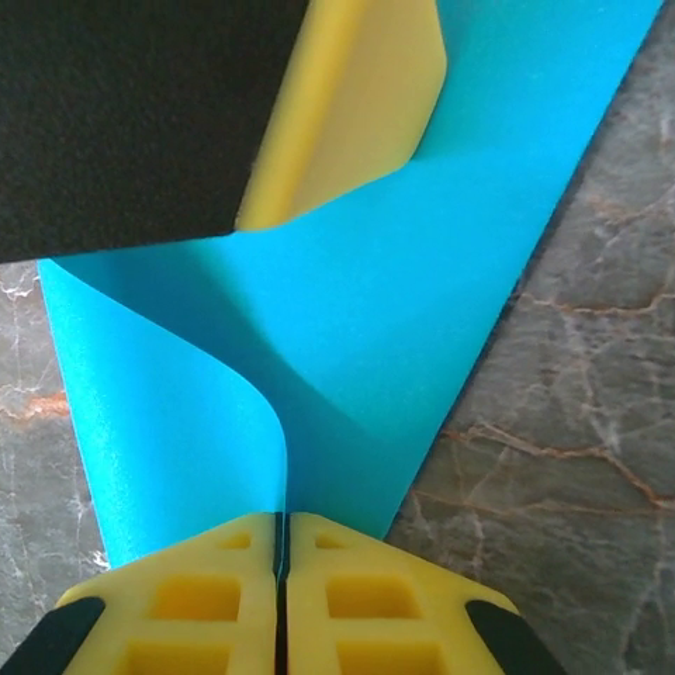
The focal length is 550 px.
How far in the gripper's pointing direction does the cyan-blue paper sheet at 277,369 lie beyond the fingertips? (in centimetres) 1.2 cm
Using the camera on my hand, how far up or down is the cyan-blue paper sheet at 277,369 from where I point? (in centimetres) up 2.6 cm
